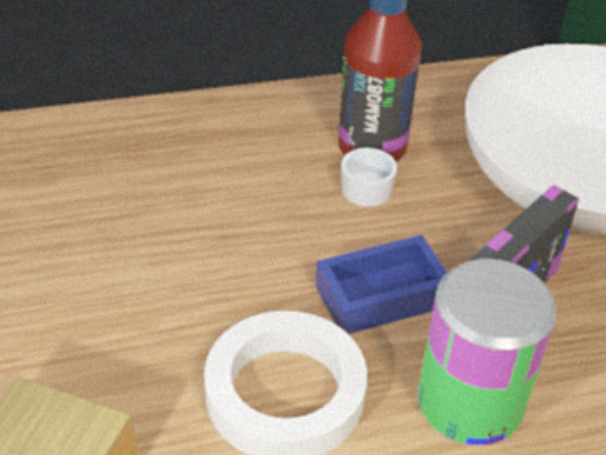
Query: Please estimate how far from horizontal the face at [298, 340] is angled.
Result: 89 deg
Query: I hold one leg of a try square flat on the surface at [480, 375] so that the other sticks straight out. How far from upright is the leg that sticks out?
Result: 90 deg
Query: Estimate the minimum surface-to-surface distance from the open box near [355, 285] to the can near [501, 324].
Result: 1.9 in
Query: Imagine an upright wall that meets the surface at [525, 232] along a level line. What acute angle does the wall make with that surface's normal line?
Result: 1 deg
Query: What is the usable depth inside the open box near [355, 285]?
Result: 0.8 in
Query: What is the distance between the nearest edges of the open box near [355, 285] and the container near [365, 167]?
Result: 2.7 in
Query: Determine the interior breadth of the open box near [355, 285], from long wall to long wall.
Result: 1.5 in
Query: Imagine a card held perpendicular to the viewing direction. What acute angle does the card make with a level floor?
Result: 46 deg
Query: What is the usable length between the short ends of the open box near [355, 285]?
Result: 2.9 in
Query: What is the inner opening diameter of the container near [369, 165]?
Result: 1.6 in
